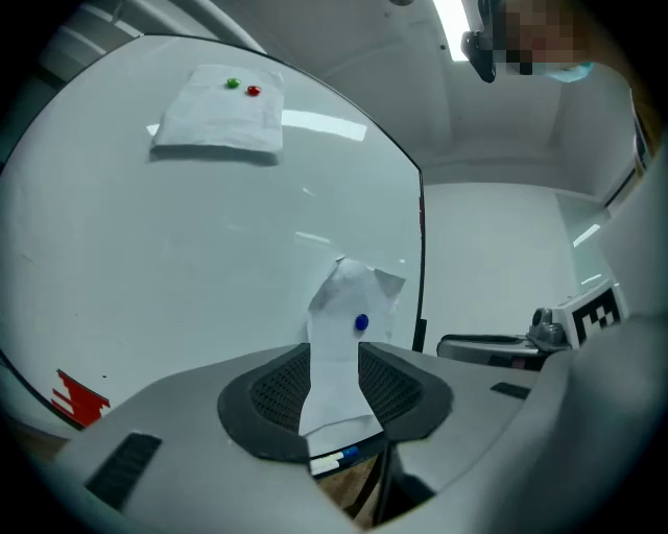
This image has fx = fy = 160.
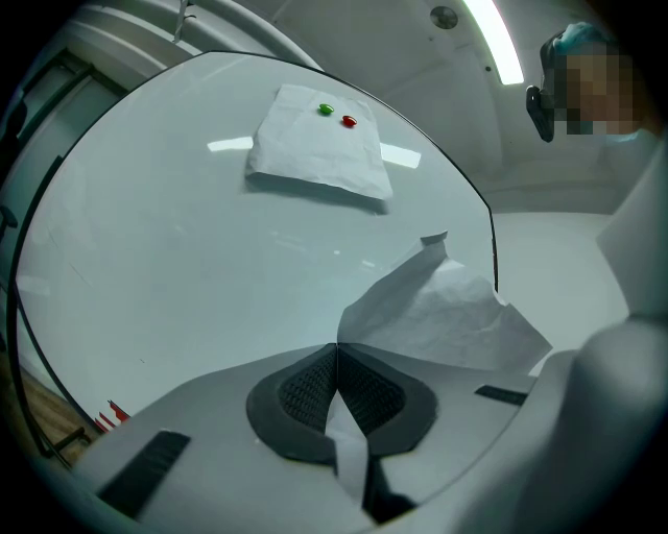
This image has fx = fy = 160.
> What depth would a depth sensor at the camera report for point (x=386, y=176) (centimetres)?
about 23.3 cm
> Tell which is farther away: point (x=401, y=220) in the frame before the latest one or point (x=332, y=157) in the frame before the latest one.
point (x=401, y=220) in the frame before the latest one
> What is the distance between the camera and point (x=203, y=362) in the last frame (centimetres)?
about 11.1 cm
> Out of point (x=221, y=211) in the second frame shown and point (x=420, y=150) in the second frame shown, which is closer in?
point (x=221, y=211) in the second frame shown
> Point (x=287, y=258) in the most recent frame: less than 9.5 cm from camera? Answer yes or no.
no
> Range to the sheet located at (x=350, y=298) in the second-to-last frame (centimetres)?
about 26.2 cm
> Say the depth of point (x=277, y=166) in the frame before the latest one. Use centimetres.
about 21.6 cm
